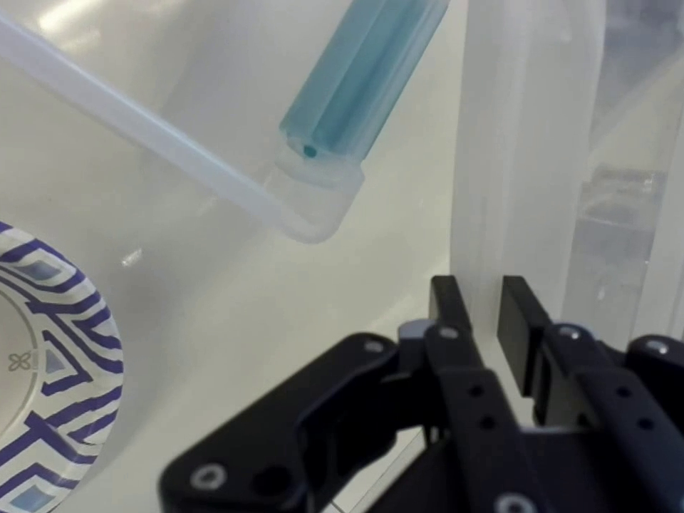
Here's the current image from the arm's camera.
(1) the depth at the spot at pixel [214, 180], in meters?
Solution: 0.153 meters
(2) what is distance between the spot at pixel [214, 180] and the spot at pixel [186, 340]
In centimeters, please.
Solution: 17.1 centimeters
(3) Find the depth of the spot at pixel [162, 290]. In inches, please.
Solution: 11.3 inches
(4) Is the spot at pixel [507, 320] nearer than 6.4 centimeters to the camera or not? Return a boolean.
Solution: false
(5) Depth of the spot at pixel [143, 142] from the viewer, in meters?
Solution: 0.140 meters
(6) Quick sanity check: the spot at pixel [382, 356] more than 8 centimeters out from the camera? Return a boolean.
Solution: true
